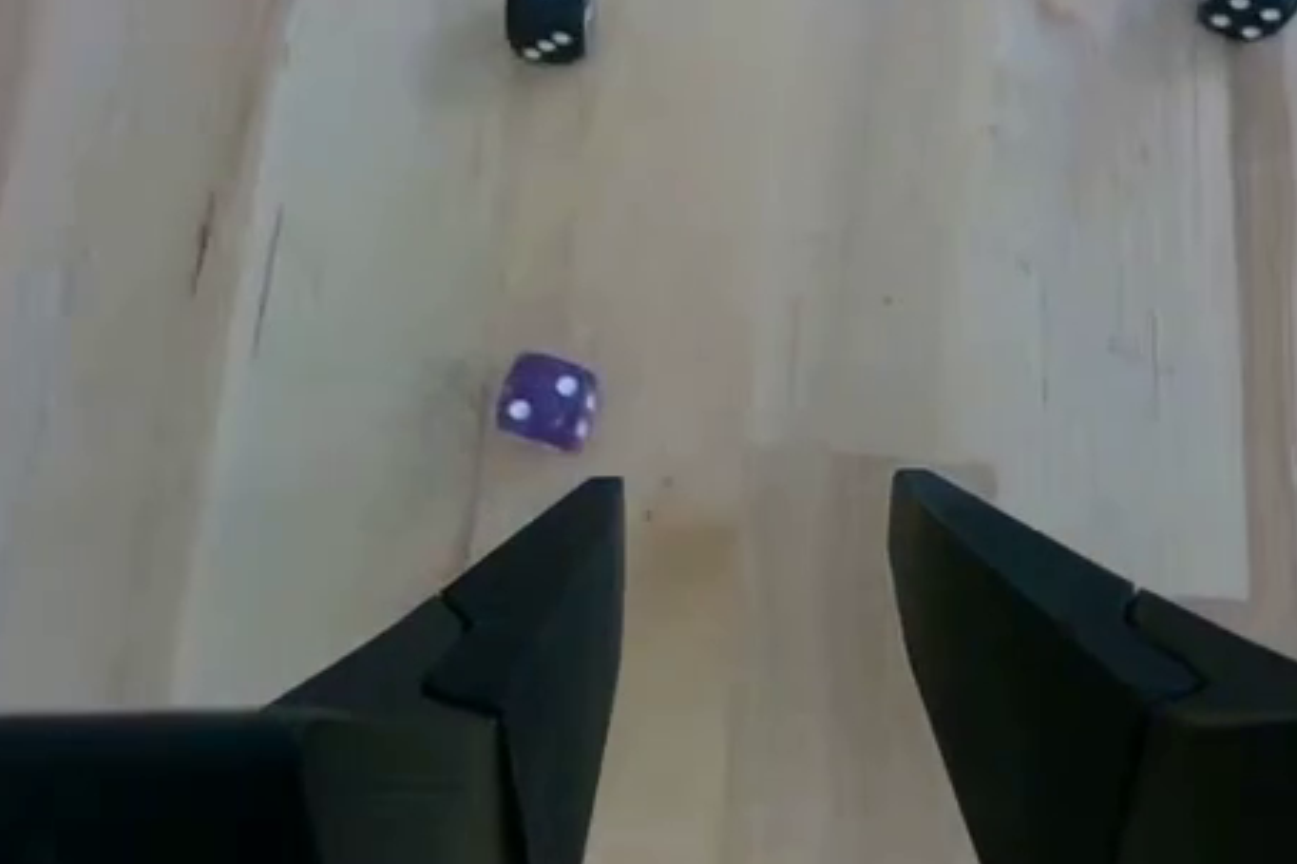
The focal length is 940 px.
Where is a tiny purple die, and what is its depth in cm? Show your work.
Location: (551, 386)
Endpoints: (502, 386), (595, 414)
Size in pixels = √((595 − 502)² + (414 − 386)²) = 97 px
Actual size ≈ 1.5 cm
Depth = focal length × actual size ÷ size in pixels = 940 × 1.5 ÷ 97 = 14.5 cm
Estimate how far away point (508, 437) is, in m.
0.16
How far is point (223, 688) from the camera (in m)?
0.15
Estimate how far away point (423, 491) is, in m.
0.16
